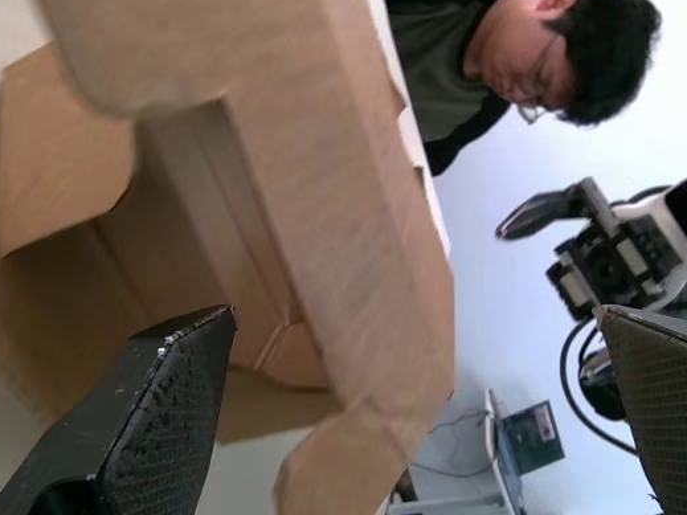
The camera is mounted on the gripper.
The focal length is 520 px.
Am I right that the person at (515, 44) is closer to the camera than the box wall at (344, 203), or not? no
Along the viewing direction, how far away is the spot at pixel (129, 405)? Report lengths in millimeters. 62 millimeters
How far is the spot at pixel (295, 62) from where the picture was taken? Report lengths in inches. 3.5 inches
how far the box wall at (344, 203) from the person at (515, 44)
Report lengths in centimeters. 91.7 centimeters
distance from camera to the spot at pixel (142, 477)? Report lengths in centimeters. 6.3 centimeters
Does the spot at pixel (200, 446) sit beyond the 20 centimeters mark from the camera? no
